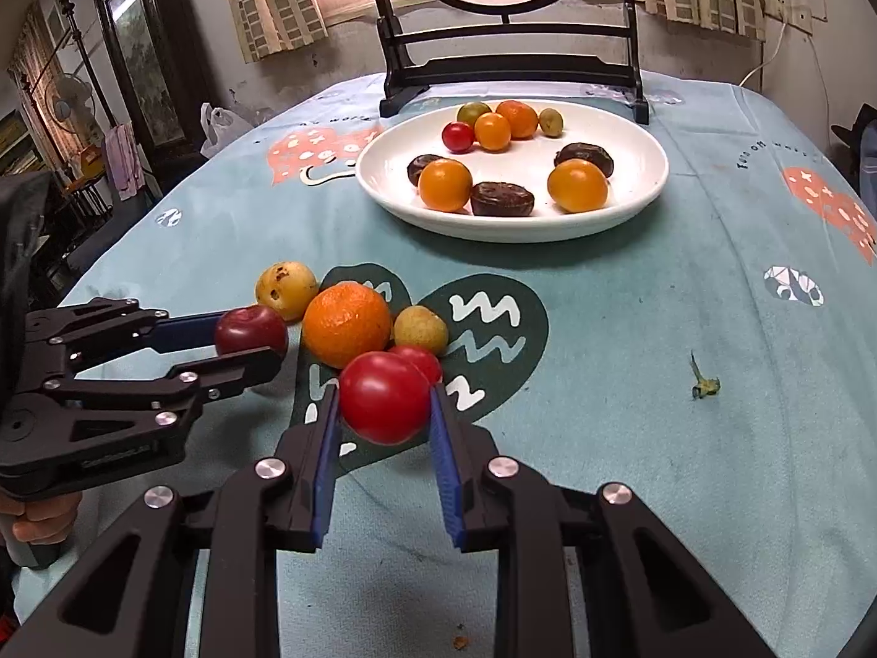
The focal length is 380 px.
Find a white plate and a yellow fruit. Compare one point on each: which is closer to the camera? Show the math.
White plate: pixel (638, 179), depth ≈ 23.6 cm
Yellow fruit: pixel (418, 327), depth ≈ 18.3 cm
Comparison: 18.3 < 23.6
Closer to the camera: yellow fruit
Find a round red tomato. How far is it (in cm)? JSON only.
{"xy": [459, 137], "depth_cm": 32.5}
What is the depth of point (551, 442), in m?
0.141
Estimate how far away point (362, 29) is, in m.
1.023
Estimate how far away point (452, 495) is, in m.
0.076
